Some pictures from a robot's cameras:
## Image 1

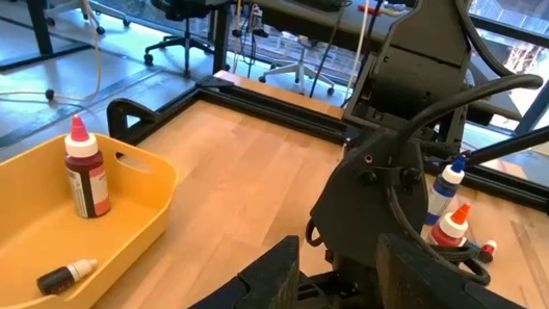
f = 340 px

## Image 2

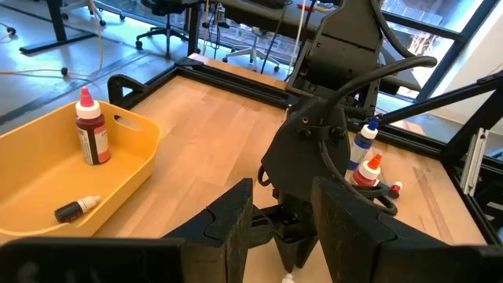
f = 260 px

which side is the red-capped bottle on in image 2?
left

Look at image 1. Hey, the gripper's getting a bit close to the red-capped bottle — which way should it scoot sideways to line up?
left

